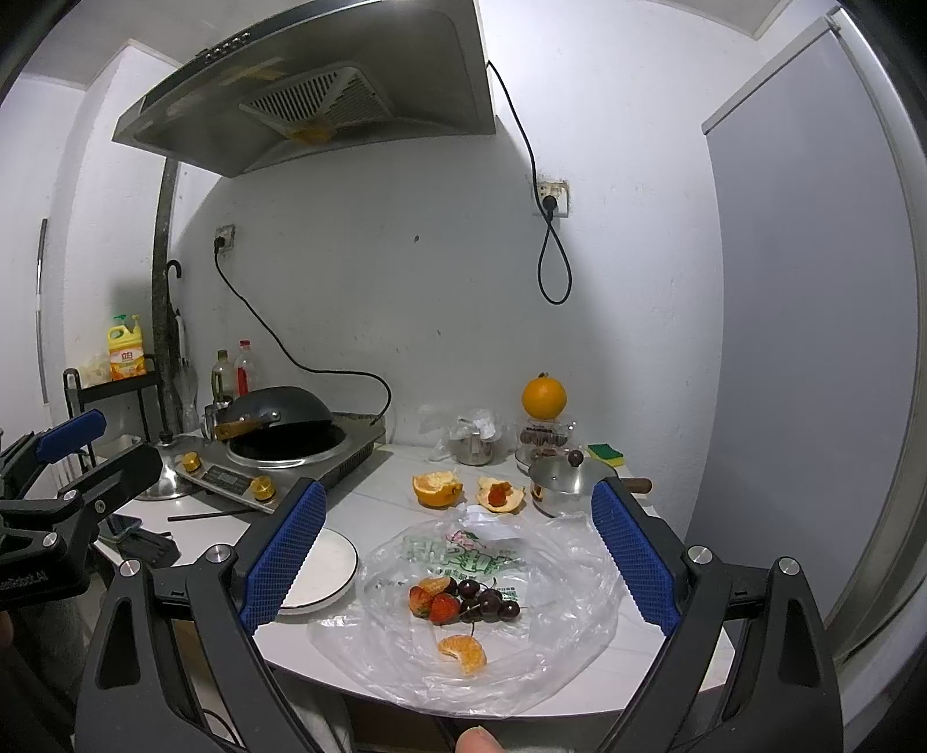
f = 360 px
Q1. To place the tangerine segment near 464,652 at the wok near 278,423, which direction across the image would it travel, left or right?
A1. left

Q2. What horizontal direction, left or right, takes the whole orange near 543,397 to the wok near 278,423 in this picture?
A2. left

Q3. To reach the whole orange near 543,397 in this image, which way should the tangerine segment near 464,652 go vertically?
A3. up

Q4. Camera directions only: what left/right, up/down and forward/back move takes the small steel pot near 565,481 to the wok near 278,423? Measure in centimeters.
A4. left: 56.4 cm, up: 8.4 cm, forward: 9.8 cm

